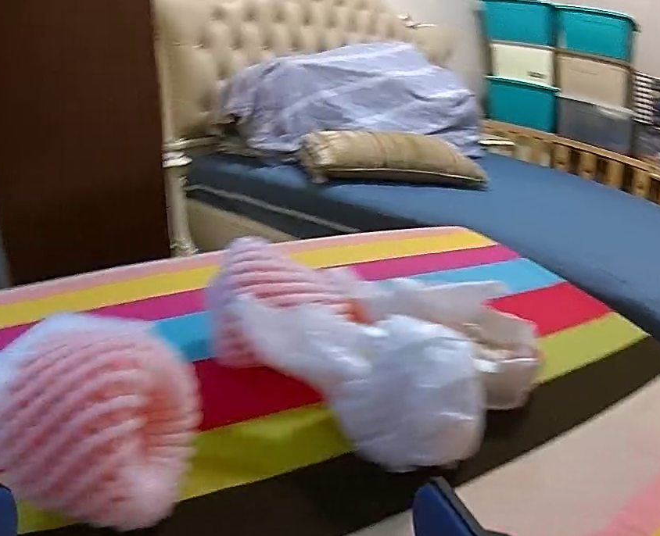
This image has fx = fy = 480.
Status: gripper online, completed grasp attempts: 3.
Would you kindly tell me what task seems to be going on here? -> The gripper seems to be about to pick up or tidy items on the striped surface.
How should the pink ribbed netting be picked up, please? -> Gently, with a light grip.
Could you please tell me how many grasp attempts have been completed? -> There have been 3 completed grasp attempts.
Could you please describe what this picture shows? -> Pink foam netting and crumpled white wrapping sit on a brightly striped surface, with a bed and stacked storage bins in the background.
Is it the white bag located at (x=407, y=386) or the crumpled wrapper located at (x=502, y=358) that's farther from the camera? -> The crumpled wrapper
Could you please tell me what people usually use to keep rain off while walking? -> An umbrella.
